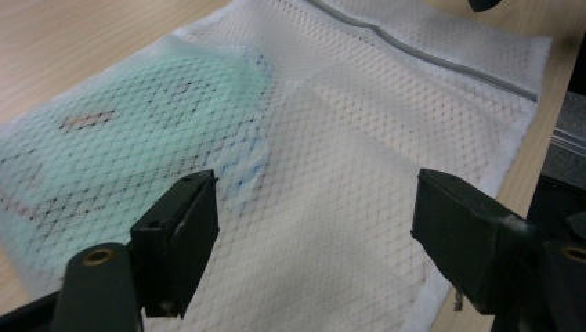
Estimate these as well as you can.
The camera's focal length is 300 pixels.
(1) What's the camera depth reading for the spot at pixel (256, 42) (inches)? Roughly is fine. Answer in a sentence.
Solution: The camera is separated from the spot at pixel (256, 42) by 11 inches.
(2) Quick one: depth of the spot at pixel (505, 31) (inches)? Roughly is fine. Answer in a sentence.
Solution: The distance between the lens and the spot at pixel (505, 31) is 12 inches.
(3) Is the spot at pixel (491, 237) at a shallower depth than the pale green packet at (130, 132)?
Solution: yes
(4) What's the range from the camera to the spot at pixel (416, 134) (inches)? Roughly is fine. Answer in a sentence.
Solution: In camera coordinates, the spot at pixel (416, 134) has a depth of 8 inches.
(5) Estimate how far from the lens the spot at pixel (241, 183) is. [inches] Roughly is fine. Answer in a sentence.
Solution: From the lens, the spot at pixel (241, 183) is about 7 inches away.
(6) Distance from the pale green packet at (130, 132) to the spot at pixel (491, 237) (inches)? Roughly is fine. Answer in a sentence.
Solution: Measured in 3D, the distance from the spot at pixel (491, 237) to the pale green packet at (130, 132) is 7 inches.
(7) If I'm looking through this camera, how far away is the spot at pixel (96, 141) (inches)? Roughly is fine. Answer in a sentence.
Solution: The spot at pixel (96, 141) lies at roughly 7 inches from the camera.
